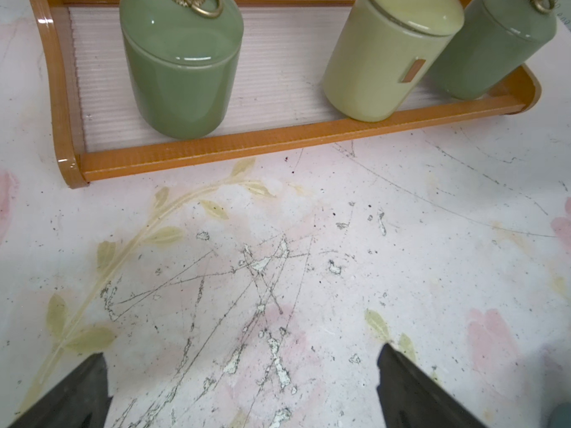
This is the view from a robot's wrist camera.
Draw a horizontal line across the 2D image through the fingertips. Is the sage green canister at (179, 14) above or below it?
Above.
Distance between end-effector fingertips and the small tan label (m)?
Approximately 0.234 metres.
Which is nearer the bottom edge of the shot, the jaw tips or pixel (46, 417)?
Pixel (46, 417).
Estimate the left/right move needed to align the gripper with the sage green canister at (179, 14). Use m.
0.036 metres to the left.
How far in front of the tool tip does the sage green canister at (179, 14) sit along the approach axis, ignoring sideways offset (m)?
Approximately 0.123 metres.
